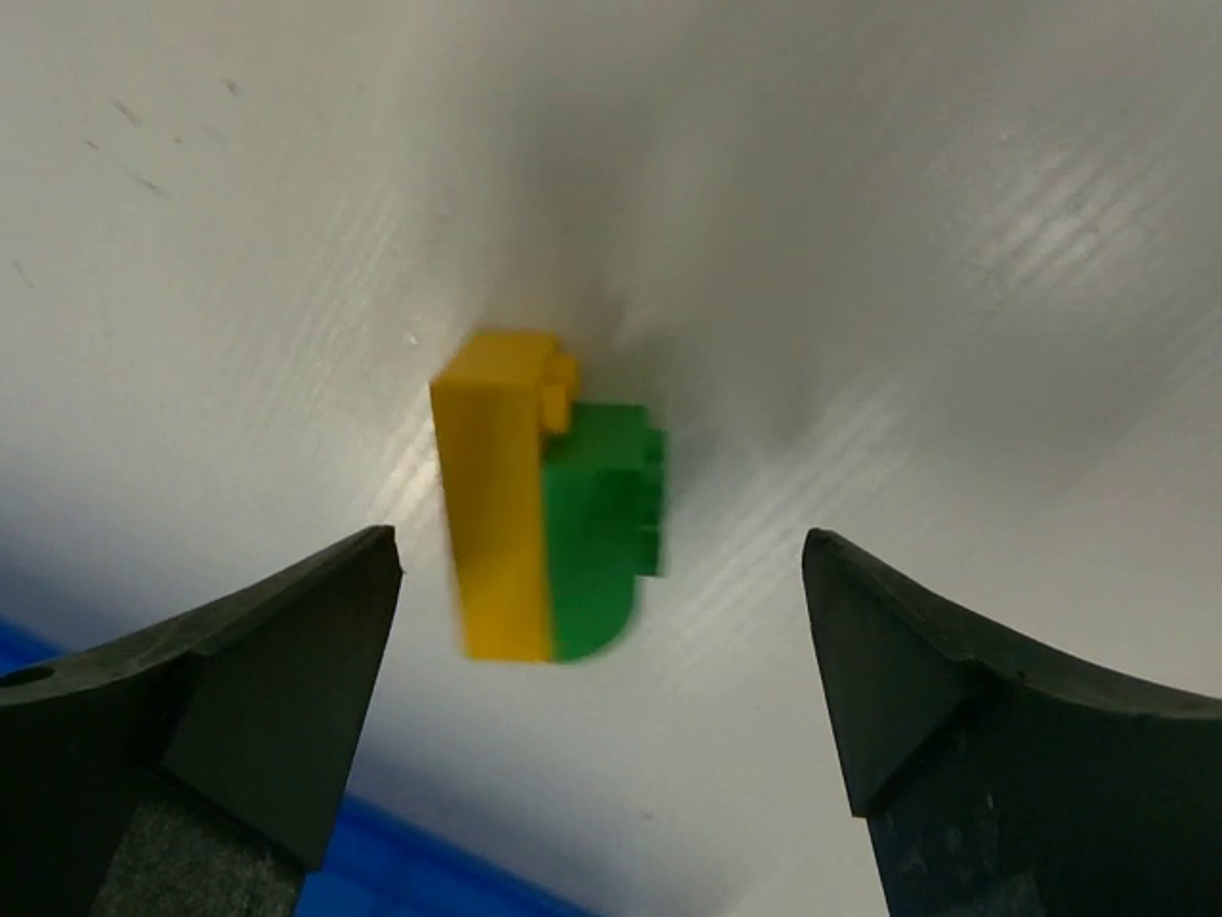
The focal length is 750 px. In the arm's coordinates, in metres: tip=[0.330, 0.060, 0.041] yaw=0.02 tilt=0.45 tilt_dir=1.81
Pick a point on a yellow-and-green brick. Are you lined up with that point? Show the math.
Yellow-and-green brick: at (547, 516)
Spot straight below the gripper: (598, 549)
Offset right in the image ≈ -0.008 m
Offset up in the image ≈ 0.011 m
Image right, in the arm's axes = (cos(yaw), sin(yaw)) = (cos(0.02), sin(0.02)) = (1.000, 0.020)
Image up, in the arm's axes = (-sin(yaw), cos(yaw)) = (-0.020, 1.000)
Move = offset right × image right + offset up × image up = -0.008 × (1.000, 0.020) + 0.011 × (-0.020, 1.000) = (-0.008, 0.011) m
Goal = tip + move = (0.330, 0.060) + (-0.008, 0.011) = (0.322, 0.071) m
Length of the move = √((-0.008)² + 0.011²) = 0.014 m
Lined up (within 0.02 m)? 0.014 < 0.02, so yes
